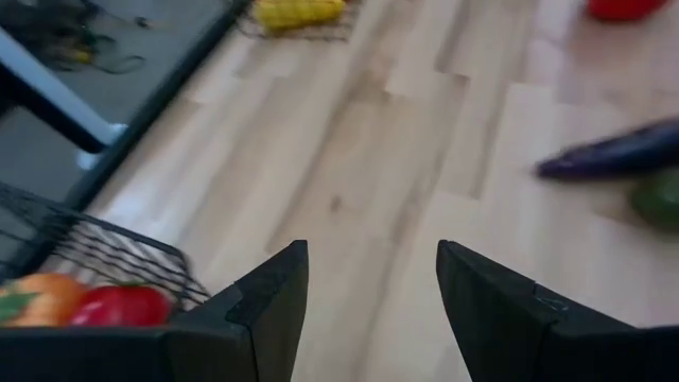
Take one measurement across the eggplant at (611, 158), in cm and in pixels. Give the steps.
True span ≈ 3.3 cm
Opposite edges: (605, 139), (617, 176)
Span in pixels = √((617 - 605)² + (176 - 139)²) = 39 px
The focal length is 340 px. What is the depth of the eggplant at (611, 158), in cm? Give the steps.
Distance = focal length · true span / span in pixels = 340 · 3.3 / 39 = 28.8 cm
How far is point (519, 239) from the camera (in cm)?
28.9
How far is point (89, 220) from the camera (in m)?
0.226
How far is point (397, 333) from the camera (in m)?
0.270
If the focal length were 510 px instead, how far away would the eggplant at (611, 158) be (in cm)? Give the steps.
Distance = focal length · true span / span in pixels = 510 · 3.3 / 39 = 43.2 cm
